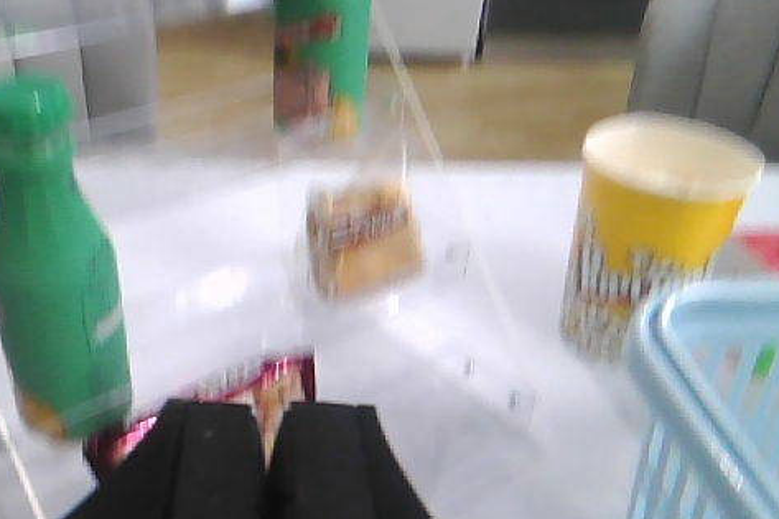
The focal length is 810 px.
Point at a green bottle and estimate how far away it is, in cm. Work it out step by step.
Location: (51, 279)
Endpoints: (7, 77), (89, 434)
Size in pixels = √((89 - 7)² + (434 - 77)²) = 366 px
Physical size ≈ 19.1 cm
Distance from the camera = focal length · physical size / size in pixels = 810 · 19.1 / 366 = 42.3 cm
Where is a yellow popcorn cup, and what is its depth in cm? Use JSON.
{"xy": [674, 190], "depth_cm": 54.6}
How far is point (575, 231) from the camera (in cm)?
63.1
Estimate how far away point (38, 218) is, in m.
0.382
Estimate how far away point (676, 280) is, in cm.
59.3
